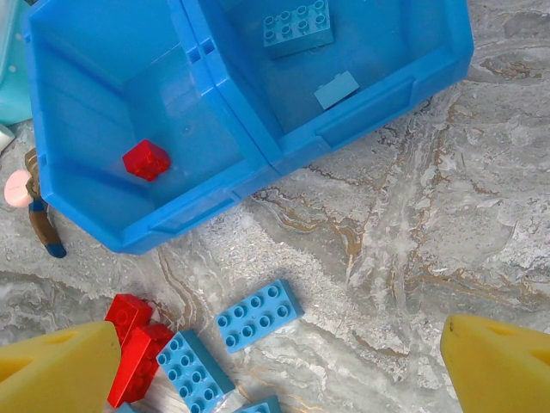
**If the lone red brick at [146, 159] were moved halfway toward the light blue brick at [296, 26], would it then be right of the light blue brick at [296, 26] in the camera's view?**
no

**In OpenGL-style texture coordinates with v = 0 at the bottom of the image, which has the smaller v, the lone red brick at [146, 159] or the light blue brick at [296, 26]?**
the lone red brick

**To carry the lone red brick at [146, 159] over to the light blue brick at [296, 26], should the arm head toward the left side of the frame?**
no

